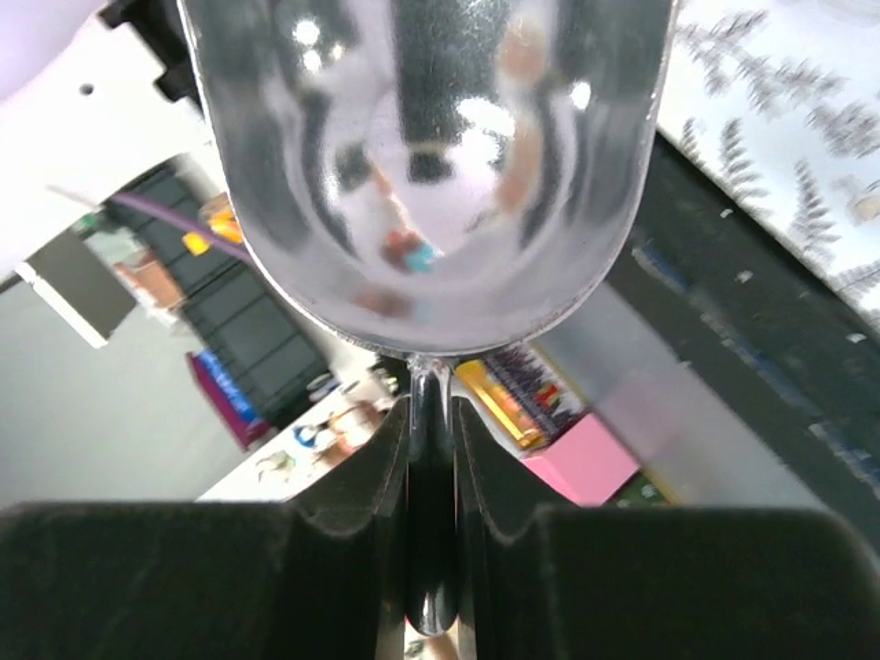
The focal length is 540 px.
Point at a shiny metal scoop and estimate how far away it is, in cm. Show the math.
Position in the image: (435, 158)
Edge pixels: (226, 178), (644, 178)
Size in pixels = 644 - 226 = 418 px
Real size: about 7.7 cm
Depth = focal length * real size / size in pixels = 540 * 7.7 / 418 = 9.9 cm
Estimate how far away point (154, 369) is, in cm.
246.9
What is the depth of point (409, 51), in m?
0.086
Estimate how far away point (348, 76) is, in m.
0.088
